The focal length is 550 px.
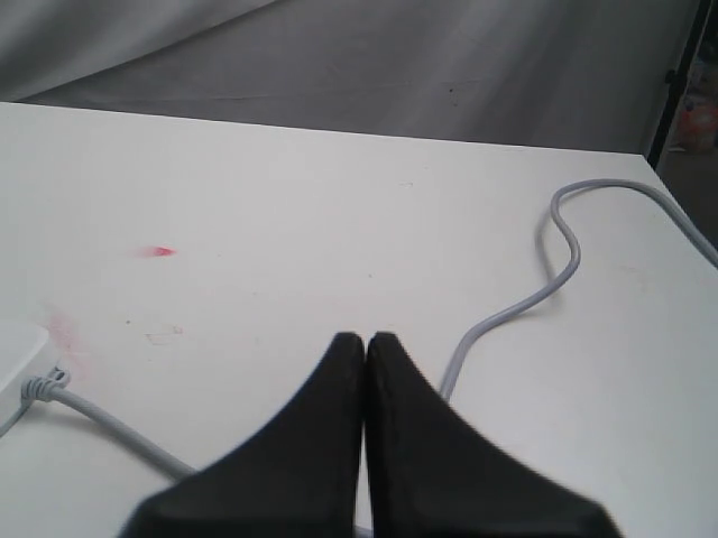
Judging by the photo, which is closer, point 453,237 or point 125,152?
point 453,237

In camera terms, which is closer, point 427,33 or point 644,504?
point 644,504

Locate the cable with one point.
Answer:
(502, 316)

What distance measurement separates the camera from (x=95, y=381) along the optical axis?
1.116 feet

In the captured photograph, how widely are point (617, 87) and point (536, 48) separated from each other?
20.4cm

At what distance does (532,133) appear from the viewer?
127.5 centimetres

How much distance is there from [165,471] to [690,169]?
9.193 ft

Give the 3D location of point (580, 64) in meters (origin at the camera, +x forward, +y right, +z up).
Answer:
(1.191, 0.475, 0.392)

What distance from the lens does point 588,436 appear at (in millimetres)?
324

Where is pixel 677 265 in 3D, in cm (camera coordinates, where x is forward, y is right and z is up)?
(48.3, 27.6, -1.5)

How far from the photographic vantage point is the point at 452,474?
0.064 m

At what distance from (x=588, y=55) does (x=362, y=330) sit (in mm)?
1035

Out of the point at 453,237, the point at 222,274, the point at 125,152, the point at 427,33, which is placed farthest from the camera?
the point at 427,33

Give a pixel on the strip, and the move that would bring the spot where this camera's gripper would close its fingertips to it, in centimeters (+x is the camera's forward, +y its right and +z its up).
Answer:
(21,349), offset (20.9, -19.9, -2.6)

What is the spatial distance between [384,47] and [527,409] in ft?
3.266

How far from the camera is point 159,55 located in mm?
1202

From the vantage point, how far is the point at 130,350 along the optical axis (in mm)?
363

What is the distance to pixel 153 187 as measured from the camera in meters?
0.558

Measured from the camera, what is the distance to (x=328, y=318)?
399 millimetres
